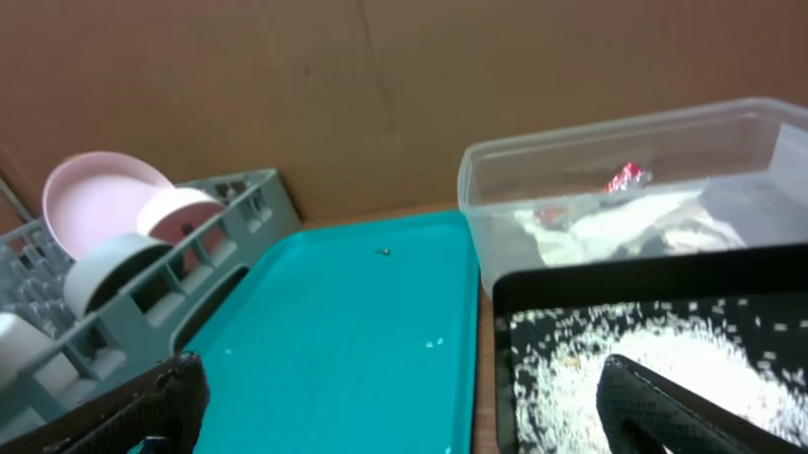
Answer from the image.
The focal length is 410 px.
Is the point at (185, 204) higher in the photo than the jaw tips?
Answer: Yes.
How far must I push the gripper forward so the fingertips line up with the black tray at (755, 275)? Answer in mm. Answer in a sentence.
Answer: Only counting the approach direction, the black tray at (755, 275) is forward of the fingertip plane by 207mm.
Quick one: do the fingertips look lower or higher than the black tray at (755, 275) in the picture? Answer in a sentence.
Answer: The fingertips are lower in the picture.
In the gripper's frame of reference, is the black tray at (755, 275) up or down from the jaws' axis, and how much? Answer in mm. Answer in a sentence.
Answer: In the gripper's own frame, the vertical correction needed to align with the black tray at (755, 275) is 99mm down.
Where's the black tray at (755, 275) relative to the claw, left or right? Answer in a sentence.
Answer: The lateral correction needed for the black tray at (755, 275) is to the right.
